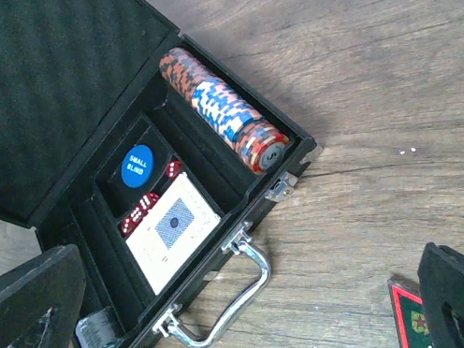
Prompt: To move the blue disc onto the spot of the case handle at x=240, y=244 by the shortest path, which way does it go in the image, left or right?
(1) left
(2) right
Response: 2

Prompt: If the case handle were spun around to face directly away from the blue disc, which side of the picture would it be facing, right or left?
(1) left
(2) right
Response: 2

